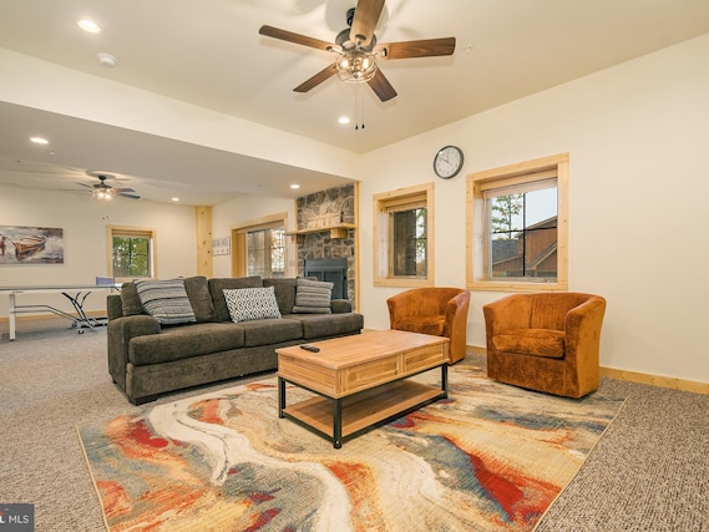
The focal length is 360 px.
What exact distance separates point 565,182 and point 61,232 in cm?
903

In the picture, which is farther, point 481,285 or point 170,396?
point 481,285

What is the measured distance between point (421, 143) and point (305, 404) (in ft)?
12.1

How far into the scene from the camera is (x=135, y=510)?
146 centimetres

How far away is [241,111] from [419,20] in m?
2.22

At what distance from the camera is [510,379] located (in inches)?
119

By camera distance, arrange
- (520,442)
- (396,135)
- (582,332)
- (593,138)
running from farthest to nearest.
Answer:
(396,135) → (593,138) → (582,332) → (520,442)

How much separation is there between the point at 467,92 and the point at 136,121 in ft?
10.8

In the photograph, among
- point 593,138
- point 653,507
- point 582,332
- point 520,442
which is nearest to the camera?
point 653,507

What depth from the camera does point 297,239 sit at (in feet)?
22.1

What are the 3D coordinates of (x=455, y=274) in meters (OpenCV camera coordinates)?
(1.24, 0.11, 4.41)

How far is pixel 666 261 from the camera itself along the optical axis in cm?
300

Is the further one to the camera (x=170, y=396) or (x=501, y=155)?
(x=501, y=155)

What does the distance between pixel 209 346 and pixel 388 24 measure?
2886 millimetres

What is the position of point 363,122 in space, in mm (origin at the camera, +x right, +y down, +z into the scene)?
(104, -1757, 4354)

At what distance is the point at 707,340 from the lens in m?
2.83

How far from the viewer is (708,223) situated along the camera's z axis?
2829mm

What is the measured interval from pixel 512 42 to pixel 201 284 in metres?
3.57

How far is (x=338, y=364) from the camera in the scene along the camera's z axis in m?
2.03

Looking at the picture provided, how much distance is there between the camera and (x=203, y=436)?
211 cm

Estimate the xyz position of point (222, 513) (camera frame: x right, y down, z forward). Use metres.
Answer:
(-0.54, 1.02, 1.45)

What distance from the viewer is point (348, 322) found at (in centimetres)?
407
